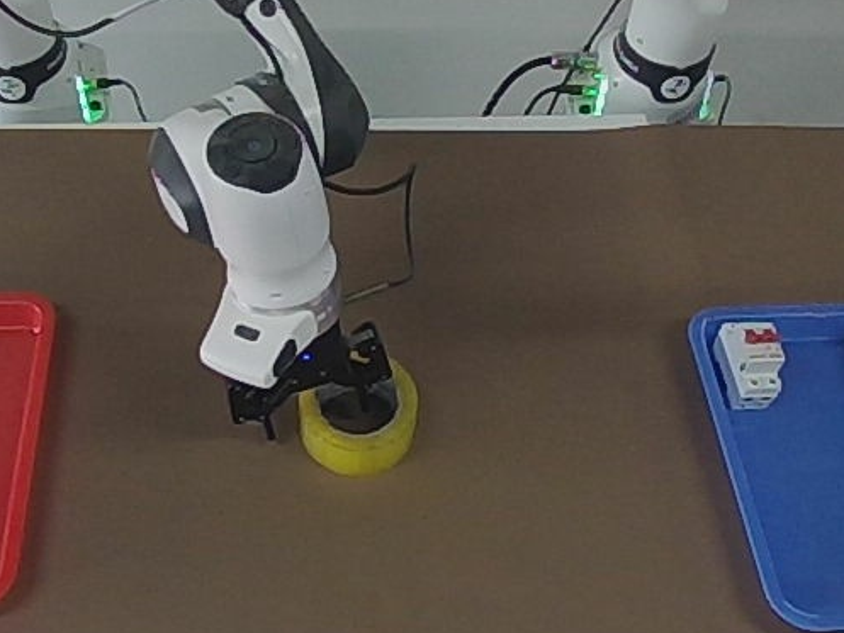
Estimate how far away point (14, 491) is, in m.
0.945
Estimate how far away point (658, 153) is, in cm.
122.4
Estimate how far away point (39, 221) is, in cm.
115.2
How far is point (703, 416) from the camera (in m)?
1.011
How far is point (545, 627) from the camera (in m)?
0.896
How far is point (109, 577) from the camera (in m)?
0.914
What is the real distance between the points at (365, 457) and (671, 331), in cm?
35.5
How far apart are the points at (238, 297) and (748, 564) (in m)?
0.508
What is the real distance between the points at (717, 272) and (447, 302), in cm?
29.5
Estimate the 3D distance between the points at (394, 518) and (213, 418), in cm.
20.2
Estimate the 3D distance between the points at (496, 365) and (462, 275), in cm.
11.8
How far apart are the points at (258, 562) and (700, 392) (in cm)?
46.3
